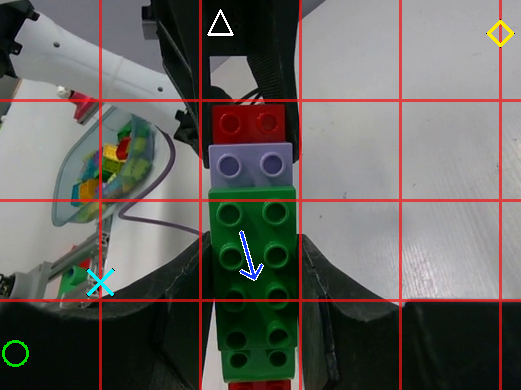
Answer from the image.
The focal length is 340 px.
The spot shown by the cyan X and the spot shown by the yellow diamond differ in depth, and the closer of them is the spot shown by the yellow diamond.
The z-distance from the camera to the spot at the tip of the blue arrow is 13.0 centimetres.
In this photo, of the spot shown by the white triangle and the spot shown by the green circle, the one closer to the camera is the spot shown by the green circle.
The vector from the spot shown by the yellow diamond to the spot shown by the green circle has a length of 46.9 centimetres.
